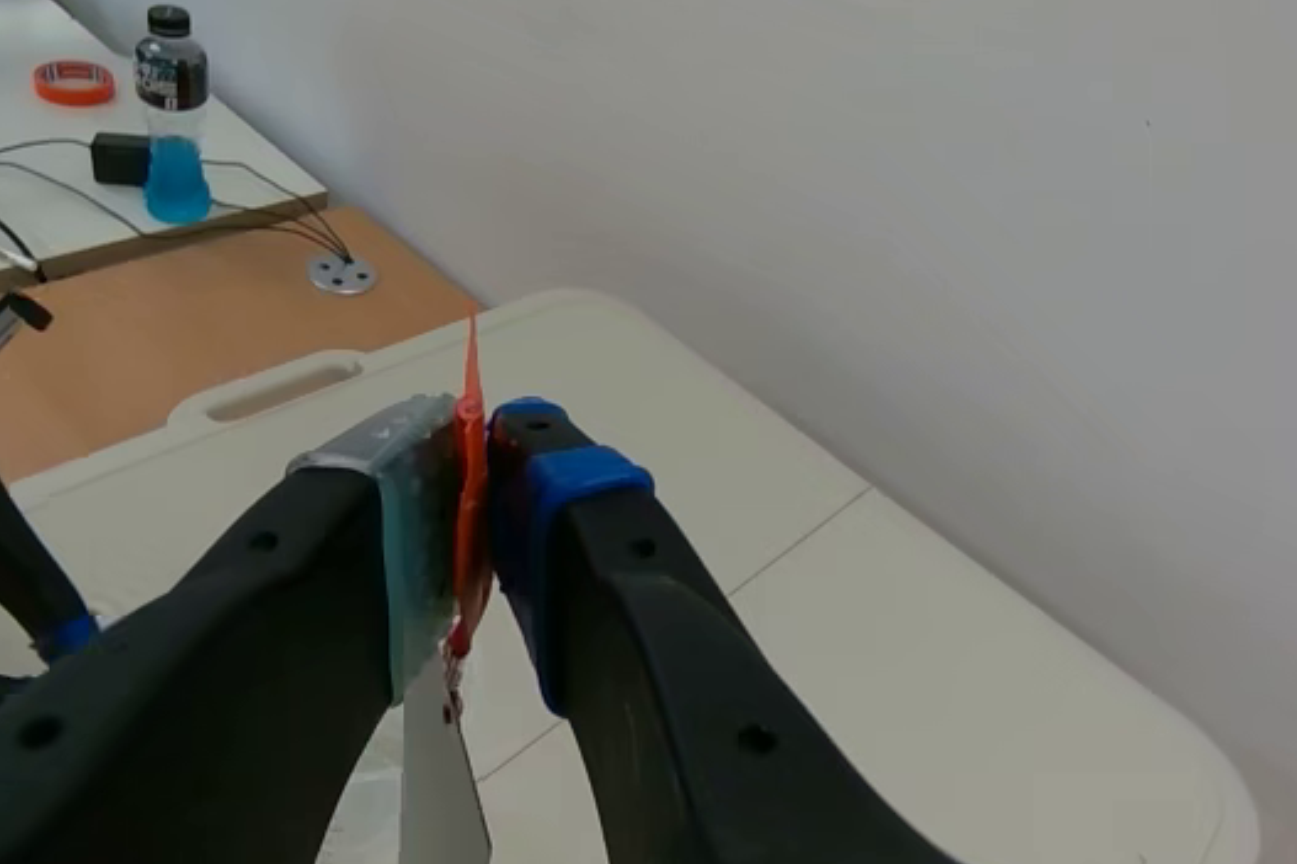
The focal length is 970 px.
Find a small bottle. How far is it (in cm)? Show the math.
Position in the image: (171, 60)
Opposite edges: (171, 5), (174, 222)
Size in the image = sqrt((174 - 171)**2 + (222 - 5)**2) = 217 px
Physical size ~ 23.0 cm
Depth = focal length * physical size / size in the image = 970 * 23.0 / 217 = 102.8 cm
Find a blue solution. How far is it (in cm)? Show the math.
Position in the image: (175, 183)
Opposite edges: (178, 139), (178, 222)
Size in the image = 222 - 139 = 83 px
Physical size ~ 9.1 cm
Depth = focal length * physical size / size in the image = 970 * 9.1 / 83 = 106.3 cm
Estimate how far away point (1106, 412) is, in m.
0.652
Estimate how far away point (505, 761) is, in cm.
44.0
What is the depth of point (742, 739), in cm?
6.7
